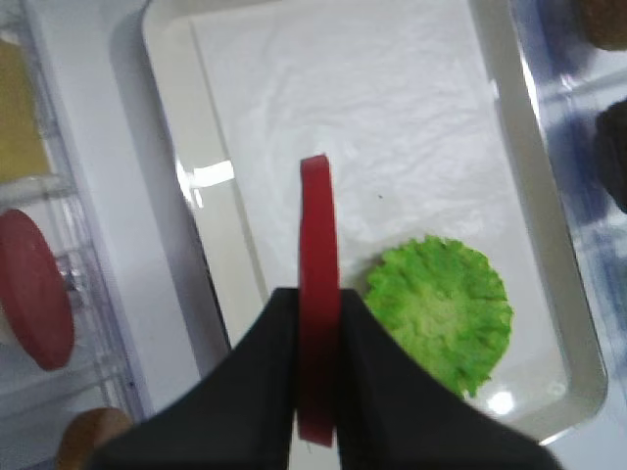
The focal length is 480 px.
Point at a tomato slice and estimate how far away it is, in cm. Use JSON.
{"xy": [315, 236], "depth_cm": 10.9}
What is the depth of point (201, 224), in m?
0.30
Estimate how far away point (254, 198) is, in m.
0.32
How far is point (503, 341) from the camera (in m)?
0.33
